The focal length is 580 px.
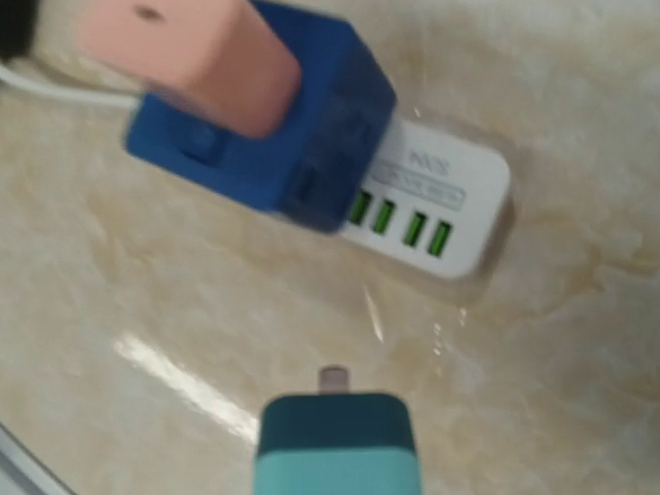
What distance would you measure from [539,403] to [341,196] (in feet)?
0.36

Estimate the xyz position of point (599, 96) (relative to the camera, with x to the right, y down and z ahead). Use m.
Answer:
(0.111, -0.063, 0.221)

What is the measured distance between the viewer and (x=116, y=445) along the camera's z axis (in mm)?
253

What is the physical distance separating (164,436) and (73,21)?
0.24 metres

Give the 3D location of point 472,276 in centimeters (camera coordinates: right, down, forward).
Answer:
(5.6, 1.2, 22.3)

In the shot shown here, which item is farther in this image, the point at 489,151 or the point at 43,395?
the point at 43,395

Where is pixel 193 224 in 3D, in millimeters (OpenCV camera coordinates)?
(-63, -10, 260)

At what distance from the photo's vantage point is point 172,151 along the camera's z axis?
6.48 inches

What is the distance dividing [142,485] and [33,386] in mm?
80

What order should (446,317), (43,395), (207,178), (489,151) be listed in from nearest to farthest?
(207,178)
(489,151)
(446,317)
(43,395)

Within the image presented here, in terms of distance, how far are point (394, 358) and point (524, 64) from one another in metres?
0.13

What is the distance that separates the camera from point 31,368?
0.898 ft

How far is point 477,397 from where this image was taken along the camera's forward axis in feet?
0.70

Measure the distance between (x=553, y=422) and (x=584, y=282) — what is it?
0.181ft

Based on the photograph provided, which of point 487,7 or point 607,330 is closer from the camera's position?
point 607,330

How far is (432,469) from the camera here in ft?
0.70

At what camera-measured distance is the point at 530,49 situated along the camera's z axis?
232 millimetres

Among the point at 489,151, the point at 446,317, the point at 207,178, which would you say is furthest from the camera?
the point at 446,317

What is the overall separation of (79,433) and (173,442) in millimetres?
54

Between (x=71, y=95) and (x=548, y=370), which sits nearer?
(x=548, y=370)

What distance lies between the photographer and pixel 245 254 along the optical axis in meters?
0.25

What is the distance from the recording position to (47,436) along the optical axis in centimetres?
26.5

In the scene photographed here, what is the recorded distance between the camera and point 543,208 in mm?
220
